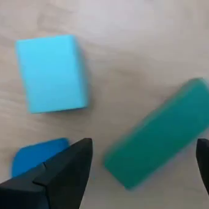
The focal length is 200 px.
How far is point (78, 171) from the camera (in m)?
0.082
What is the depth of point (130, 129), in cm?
12.5
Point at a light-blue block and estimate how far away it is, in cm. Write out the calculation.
Pixel: (51, 73)
Opposite edges: (48, 36), (58, 111)
Apparent span = sqrt((58 - 48)^2 + (111 - 36)^2) = 76 px
Physical span ≈ 3.8 cm
Depth = focal length * physical span / apparent span = 200 * 3.8 / 76 = 10.0 cm
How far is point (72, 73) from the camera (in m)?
0.102
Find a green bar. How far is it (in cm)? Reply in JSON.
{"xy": [164, 132], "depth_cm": 11.5}
